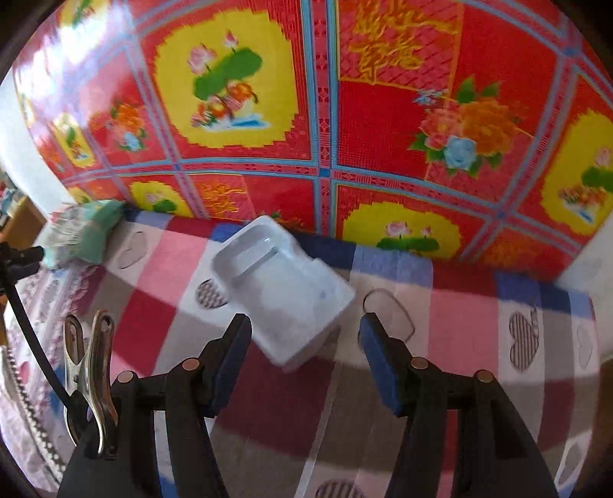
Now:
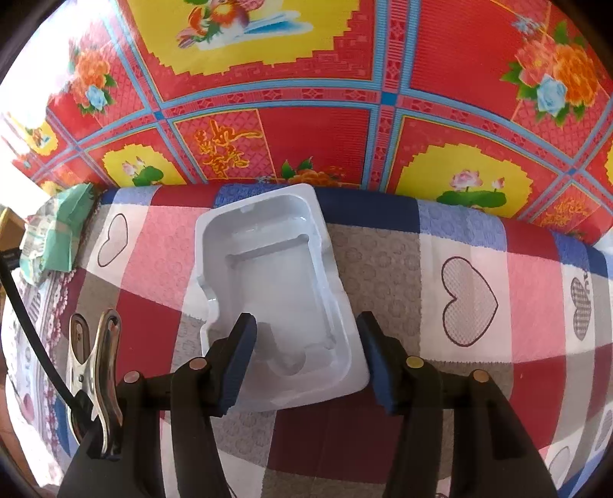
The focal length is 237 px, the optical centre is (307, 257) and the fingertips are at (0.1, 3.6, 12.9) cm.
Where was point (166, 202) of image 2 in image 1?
[177, 228]
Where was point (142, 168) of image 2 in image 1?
[161, 199]
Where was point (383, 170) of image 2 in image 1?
[330, 222]
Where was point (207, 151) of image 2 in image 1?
[209, 197]
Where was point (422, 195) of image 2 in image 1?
[365, 240]
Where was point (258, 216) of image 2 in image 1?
[247, 244]
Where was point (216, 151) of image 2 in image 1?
[215, 198]
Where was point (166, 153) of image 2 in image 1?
[180, 193]
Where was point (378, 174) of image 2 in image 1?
[327, 225]
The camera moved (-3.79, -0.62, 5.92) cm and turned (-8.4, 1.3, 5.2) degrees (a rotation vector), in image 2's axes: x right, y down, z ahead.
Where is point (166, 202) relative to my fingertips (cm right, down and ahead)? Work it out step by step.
In image 1: (177, 228)
Lens distortion: too large to triangulate
Depth by eye ≈ 17.0 cm
Right of the camera ≈ -11.9 cm
Down from the camera ≈ -4.6 cm
Offset = (right, down, depth) − fingertips = (-11.9, -4.6, 17.0) − (0.1, 3.6, 12.9) = (-12.0, -8.2, 4.1) cm
If I closed now, would that point be between the fingertips? no
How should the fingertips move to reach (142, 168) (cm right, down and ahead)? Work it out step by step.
In image 1: (161, 199)
Lens distortion: too large to triangulate
Depth by eye ≈ 16.7 cm
Right of the camera ≈ -15.2 cm
Down from the camera ≈ -8.2 cm
Offset = (right, down, depth) − fingertips = (-15.2, -8.2, 16.7) − (0.1, 3.6, 12.9) = (-15.3, -11.8, 3.8) cm
If I closed now, would that point be between the fingertips? no
